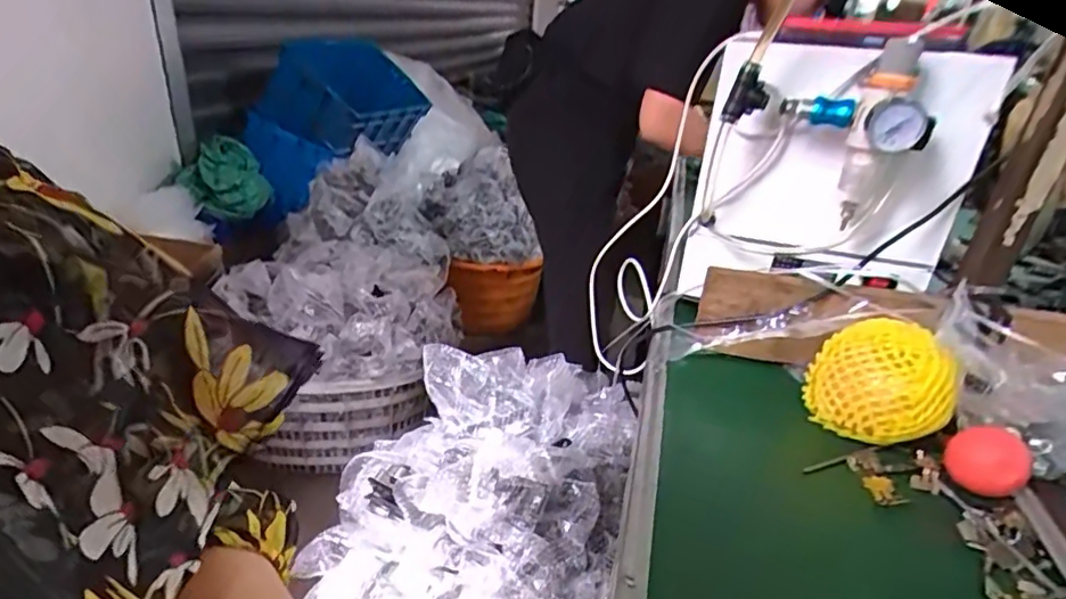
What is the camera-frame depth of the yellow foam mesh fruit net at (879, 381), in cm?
50.9
